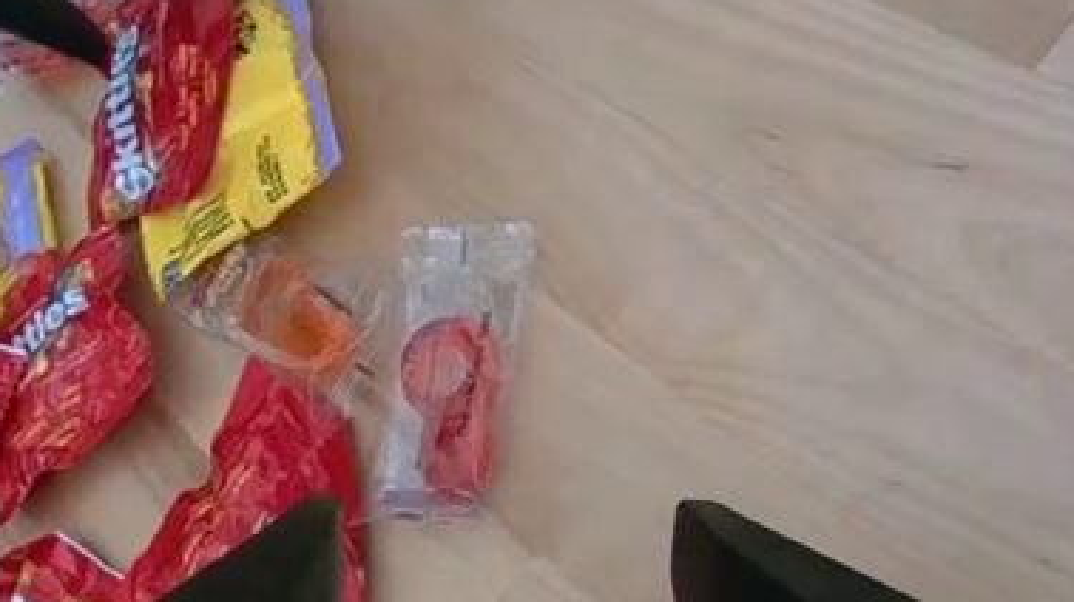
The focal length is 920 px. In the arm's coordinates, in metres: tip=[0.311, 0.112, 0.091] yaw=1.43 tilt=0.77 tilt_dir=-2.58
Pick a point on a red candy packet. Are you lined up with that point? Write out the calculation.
Red candy packet: at (154, 134)
Going straight down, the gripper lands at: (724, 539)
Gap right in the image: about -0.161 m
Gap up in the image: about 0.125 m
Image right, in the arm's axes = (cos(yaw), sin(yaw)) = (cos(1.43), sin(1.43)) = (0.140, 0.990)
Image up, in the arm's axes = (-sin(yaw), cos(yaw)) = (-0.990, 0.140)
Move = gap right * image right + gap up * image up = -0.161 * (0.140, 0.990) + 0.125 * (-0.990, 0.140) = (-0.146, -0.142) m
Target = tip + move = (0.311, 0.112) + (-0.146, -0.142) = (0.165, -0.030) m
Length of the move = sqrt((-0.146)^2 + (-0.142)^2) = 0.204 m
Lined up (within 0.02 m)? 0.204 >= 0.02, so no
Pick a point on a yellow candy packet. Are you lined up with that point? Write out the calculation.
Yellow candy packet: at (282, 149)
Going straight down, the gripper lands at: (724, 539)
Gap right in the image: about -0.110 m
Gap up in the image: about 0.108 m
Image right, in the arm's axes = (cos(yaw), sin(yaw)) = (cos(1.43), sin(1.43)) = (0.140, 0.990)
Image up, in the arm's axes = (-sin(yaw), cos(yaw)) = (-0.990, 0.140)
Move = gap right * image right + gap up * image up = -0.110 * (0.140, 0.990) + 0.108 * (-0.990, 0.140) = (-0.122, -0.094) m
Target = tip + move = (0.311, 0.112) + (-0.122, -0.094) = (0.189, 0.018) m
Length of the move = sqrt((-0.122)^2 + (-0.094)^2) = 0.154 m
Lined up (within 0.02 m)? 0.154 >= 0.02, so no
